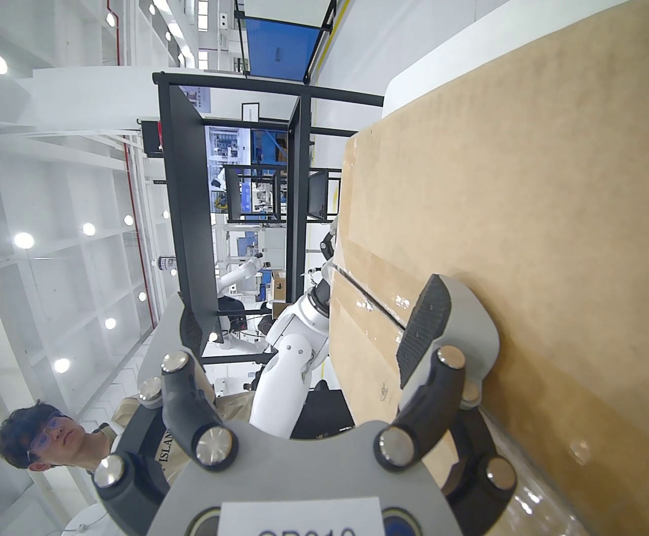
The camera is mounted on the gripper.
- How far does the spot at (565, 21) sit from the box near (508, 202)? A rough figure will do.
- Approx. 0.23 meters.
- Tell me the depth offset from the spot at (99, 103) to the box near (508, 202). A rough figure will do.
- Approx. -2.89 meters.
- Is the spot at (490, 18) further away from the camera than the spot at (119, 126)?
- No.
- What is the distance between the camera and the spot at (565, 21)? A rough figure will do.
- Approx. 0.17 meters.
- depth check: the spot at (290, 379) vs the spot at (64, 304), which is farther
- The spot at (64, 304).
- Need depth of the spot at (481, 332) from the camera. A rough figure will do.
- Approx. 0.08 meters.
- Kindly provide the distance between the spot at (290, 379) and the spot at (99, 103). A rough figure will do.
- Approx. 4.47 meters.
